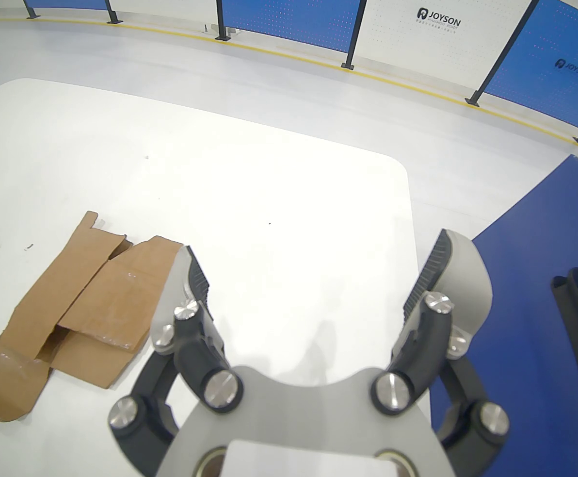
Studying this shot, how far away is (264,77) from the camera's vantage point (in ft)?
7.07

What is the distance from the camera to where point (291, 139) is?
1.576 feet

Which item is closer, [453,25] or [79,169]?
[79,169]

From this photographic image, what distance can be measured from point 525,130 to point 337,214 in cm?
333.8

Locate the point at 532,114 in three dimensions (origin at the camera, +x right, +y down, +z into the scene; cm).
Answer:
(266.7, -136.2, 217.8)

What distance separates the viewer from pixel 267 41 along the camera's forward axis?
101.95 inches

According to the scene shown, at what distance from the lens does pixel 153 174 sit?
38.3 cm

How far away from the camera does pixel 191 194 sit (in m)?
0.37

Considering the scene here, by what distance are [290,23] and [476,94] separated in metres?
2.18

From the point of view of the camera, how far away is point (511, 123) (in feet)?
7.44

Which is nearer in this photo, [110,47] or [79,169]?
[79,169]

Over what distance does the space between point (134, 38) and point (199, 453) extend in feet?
12.13

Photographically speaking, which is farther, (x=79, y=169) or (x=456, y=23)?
(x=456, y=23)

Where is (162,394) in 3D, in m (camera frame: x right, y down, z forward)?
(-0.042, 0.052, 0.078)

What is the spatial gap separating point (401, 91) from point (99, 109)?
282.5cm

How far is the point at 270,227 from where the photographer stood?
34.7 centimetres

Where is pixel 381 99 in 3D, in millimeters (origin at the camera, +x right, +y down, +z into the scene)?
(932, -1383, 2178)

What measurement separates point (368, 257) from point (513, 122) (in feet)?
11.08

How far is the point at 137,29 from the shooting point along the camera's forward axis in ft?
8.53

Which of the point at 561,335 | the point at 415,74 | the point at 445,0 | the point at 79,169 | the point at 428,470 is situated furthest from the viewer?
the point at 415,74

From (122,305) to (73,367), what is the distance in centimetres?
7.0

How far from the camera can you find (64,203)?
33.3 centimetres

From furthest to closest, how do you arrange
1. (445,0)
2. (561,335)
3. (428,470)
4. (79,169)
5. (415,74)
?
(415,74) → (445,0) → (79,169) → (561,335) → (428,470)
